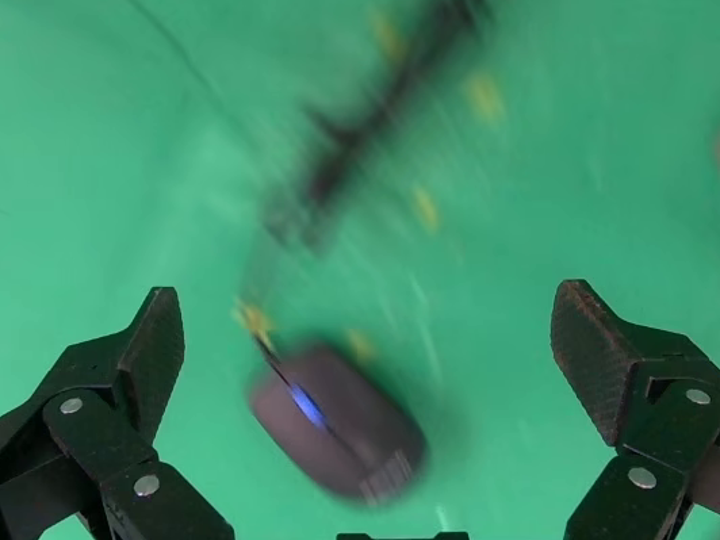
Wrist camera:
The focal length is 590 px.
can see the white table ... No.
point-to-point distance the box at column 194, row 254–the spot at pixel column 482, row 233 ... Can't see any box.
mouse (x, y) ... column 340, row 418
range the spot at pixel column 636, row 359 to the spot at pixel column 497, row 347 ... 21.7 centimeters.
